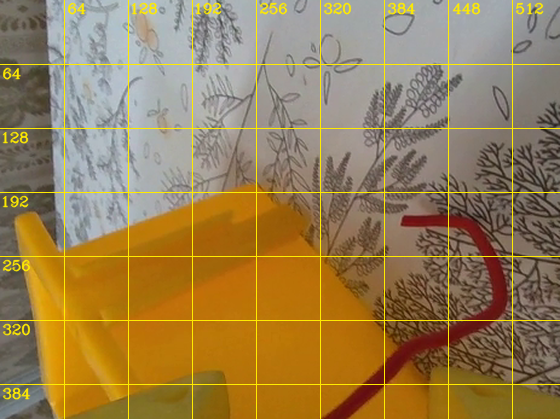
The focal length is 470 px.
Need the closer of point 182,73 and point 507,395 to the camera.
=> Point 507,395.
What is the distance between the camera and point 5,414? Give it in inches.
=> 31.2 inches.
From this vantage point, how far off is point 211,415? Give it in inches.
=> 3.2 inches.
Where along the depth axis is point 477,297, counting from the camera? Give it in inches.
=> 4.6 inches.
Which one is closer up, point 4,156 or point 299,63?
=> Point 299,63.
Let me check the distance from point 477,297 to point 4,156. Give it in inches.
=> 15.3 inches.
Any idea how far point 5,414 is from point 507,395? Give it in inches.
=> 36.0 inches.
